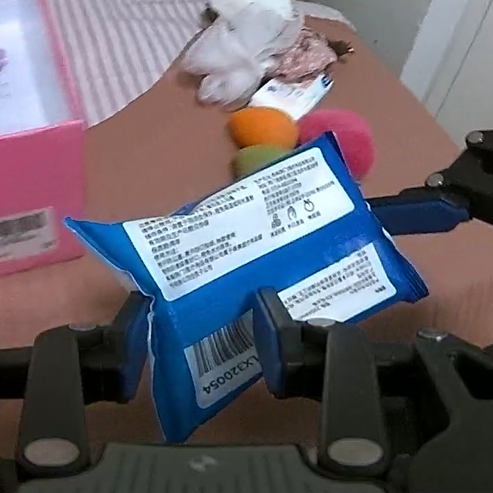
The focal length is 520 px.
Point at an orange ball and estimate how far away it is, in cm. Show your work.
Position in the image: (254, 124)
Edge pixels: (228, 126), (297, 129)
Size in pixels = sqrt((297 - 228)**2 + (129 - 126)**2) = 69 px
Physical size ~ 5.2 cm
Depth = focal length * physical size / size in pixels = 520 * 5.2 / 69 = 39.2 cm
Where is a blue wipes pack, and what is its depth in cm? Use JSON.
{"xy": [292, 227], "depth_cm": 18.6}
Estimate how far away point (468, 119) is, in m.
1.000
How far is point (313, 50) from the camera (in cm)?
41.6
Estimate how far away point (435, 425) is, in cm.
7.0
